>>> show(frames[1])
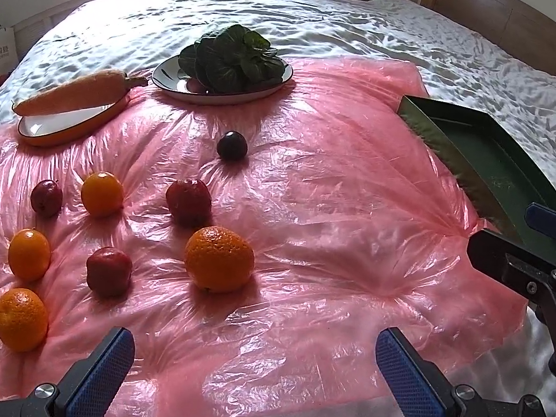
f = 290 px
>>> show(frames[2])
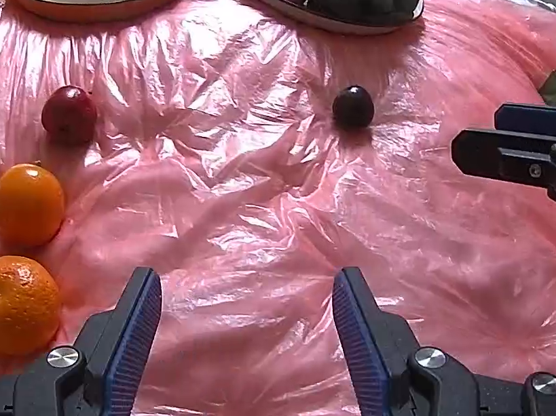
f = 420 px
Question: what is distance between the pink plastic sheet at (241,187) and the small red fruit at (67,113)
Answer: Roughly 4.1 inches.

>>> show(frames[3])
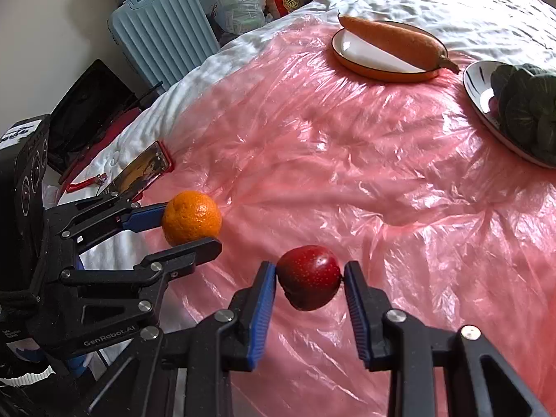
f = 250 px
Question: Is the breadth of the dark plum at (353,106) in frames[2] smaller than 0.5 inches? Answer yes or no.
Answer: No.

